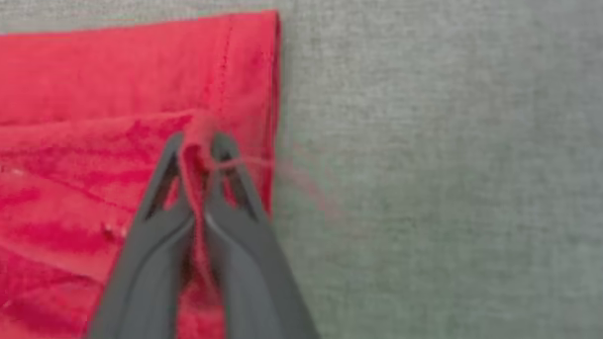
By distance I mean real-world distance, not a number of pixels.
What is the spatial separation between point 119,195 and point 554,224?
11.3cm

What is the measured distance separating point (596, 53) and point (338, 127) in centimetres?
6.8

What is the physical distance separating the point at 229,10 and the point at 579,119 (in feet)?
0.321

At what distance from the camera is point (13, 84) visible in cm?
13.9

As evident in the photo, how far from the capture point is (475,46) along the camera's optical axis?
0.463ft

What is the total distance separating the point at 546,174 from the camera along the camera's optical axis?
13.8cm

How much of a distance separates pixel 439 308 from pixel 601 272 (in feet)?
0.128

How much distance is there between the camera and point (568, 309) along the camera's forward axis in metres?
0.135

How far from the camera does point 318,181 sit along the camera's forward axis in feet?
0.455

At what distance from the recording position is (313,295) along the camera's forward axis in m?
0.137

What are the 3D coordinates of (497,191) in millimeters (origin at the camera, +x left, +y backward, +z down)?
(-49, -137, 5)

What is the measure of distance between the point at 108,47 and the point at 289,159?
0.214 feet

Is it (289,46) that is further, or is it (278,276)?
(289,46)

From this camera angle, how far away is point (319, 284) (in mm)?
137

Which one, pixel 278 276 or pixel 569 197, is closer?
pixel 278 276

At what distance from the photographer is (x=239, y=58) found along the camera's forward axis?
0.137 meters

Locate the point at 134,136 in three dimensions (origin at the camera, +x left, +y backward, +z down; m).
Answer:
(0.047, -0.132, -0.009)

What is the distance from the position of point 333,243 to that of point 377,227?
0.040 feet

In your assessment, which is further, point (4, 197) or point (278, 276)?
point (4, 197)

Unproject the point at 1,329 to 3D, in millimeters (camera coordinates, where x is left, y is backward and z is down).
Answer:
(86, -131, 47)

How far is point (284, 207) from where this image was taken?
138mm
